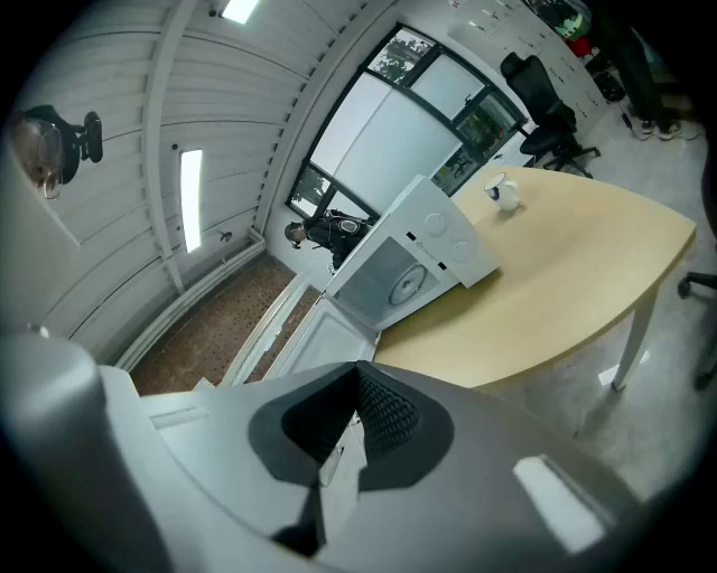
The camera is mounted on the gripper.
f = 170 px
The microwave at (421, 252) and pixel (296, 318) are 3.3m apart.
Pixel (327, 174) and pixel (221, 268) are 2.6m apart.
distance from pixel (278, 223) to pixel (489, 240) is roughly 3.7m
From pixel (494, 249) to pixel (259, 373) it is 3.2m.
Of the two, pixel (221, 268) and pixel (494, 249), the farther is pixel (221, 268).
